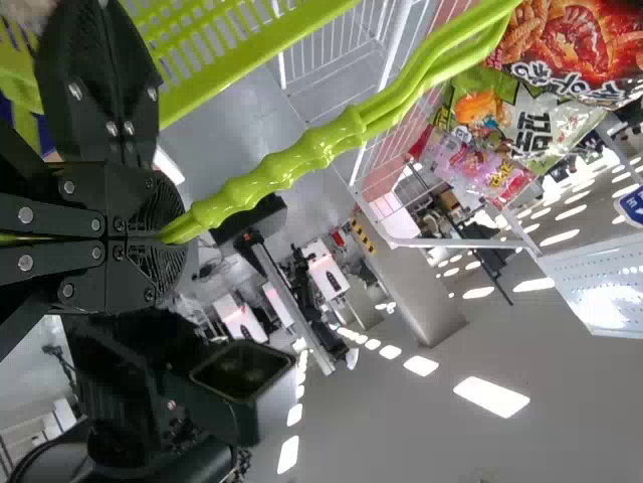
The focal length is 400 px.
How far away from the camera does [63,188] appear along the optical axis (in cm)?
15.7

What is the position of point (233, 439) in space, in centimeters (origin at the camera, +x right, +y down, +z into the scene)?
(-4.1, 9.5, 18.4)

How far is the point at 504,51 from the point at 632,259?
1.228ft

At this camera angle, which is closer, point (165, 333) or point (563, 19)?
point (165, 333)

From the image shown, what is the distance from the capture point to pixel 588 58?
430mm

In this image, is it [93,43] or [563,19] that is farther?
[563,19]

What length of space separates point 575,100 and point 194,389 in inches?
22.27

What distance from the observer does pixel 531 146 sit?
0.605m

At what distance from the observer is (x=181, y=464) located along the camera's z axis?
0.292 meters

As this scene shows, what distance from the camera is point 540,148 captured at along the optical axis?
0.602 metres

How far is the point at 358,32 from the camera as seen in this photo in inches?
37.08

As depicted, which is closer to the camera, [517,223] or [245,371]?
[245,371]

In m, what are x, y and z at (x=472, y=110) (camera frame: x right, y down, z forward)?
(0.237, -0.199, 0.613)

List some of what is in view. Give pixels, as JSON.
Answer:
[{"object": "green handle", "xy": [291, 166]}]

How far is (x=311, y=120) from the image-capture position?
0.918 metres

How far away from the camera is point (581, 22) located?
40.0 cm

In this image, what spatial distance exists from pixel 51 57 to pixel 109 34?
3.0 cm

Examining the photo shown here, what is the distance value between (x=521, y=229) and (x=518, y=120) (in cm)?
32.4
